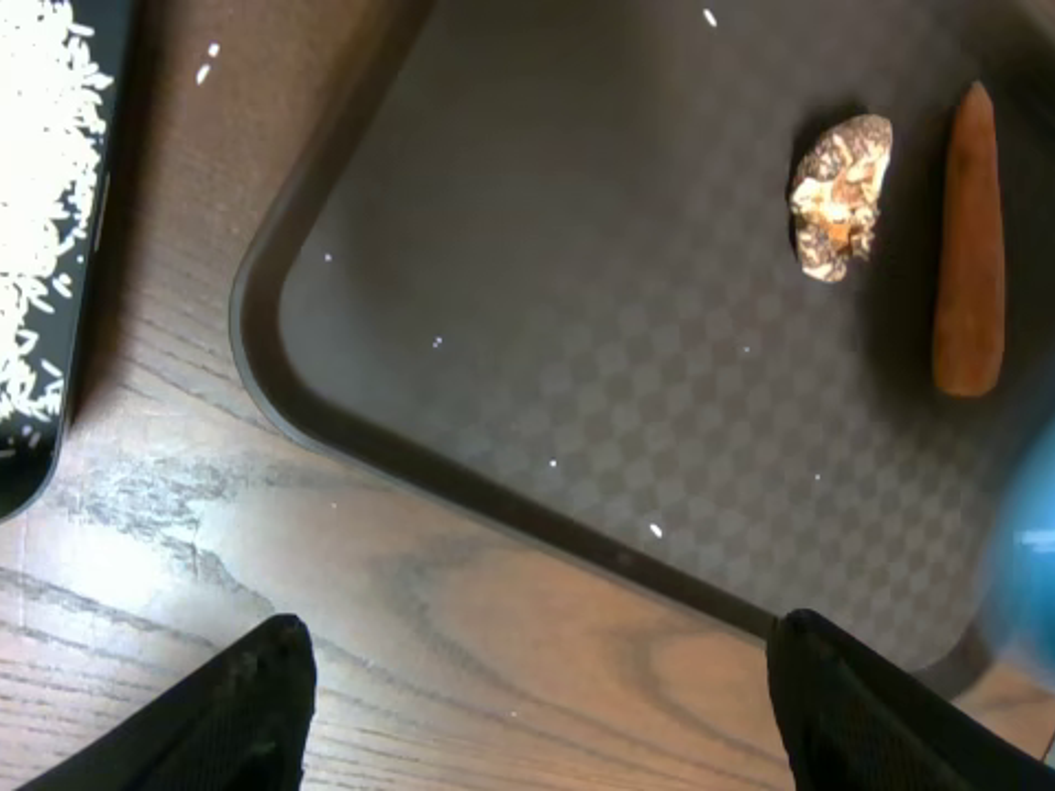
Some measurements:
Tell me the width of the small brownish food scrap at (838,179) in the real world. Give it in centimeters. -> 3.4 centimeters
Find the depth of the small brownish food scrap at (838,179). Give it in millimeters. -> 280 millimeters
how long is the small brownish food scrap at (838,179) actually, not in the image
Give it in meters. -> 0.062 meters
